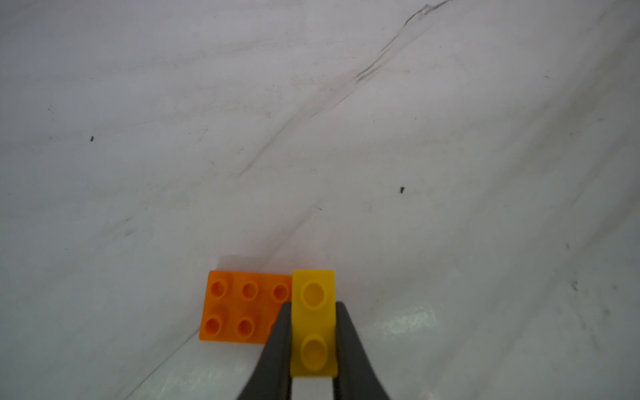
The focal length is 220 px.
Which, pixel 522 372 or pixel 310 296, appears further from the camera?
pixel 522 372

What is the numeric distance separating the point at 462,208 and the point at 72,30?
11.94 inches

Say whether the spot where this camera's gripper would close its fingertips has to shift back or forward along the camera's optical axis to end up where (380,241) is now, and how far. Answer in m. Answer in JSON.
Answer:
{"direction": "forward", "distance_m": 0.043}

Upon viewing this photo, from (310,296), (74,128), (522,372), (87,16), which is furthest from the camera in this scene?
(87,16)

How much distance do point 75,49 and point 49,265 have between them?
0.468 feet

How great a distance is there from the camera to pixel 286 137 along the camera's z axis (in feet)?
0.498

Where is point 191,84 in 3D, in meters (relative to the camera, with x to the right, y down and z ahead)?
(-0.086, -0.071, 0.159)

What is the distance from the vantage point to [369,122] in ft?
0.517

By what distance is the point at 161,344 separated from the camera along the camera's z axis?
12.0 centimetres

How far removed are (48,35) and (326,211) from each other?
23.7cm

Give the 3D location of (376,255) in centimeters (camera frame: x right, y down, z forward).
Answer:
(3.9, 3.6, 13.6)

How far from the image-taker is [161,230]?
0.439 feet

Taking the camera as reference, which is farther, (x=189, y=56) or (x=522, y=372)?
(x=189, y=56)

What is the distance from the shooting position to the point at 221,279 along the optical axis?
0.113 m

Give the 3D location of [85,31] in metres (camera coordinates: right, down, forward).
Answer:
(-0.170, -0.111, 0.167)

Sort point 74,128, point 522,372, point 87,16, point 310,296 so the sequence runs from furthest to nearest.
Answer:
point 87,16 > point 74,128 > point 522,372 > point 310,296

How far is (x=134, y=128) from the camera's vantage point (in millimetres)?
149

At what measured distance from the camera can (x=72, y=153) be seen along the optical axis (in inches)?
5.63

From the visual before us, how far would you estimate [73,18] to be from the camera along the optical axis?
169 mm

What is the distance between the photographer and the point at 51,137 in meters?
0.145

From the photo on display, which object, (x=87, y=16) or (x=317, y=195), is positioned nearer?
(x=317, y=195)

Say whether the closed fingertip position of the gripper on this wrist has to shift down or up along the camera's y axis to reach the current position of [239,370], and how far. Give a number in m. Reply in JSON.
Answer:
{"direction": "down", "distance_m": 0.038}

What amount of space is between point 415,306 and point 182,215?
0.484ft

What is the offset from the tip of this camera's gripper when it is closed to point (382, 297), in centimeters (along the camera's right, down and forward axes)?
(4.0, 0.7, 3.5)

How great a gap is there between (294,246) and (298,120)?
0.261 feet

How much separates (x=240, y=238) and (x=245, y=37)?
14.1 centimetres

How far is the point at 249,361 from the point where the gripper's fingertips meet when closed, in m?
0.054
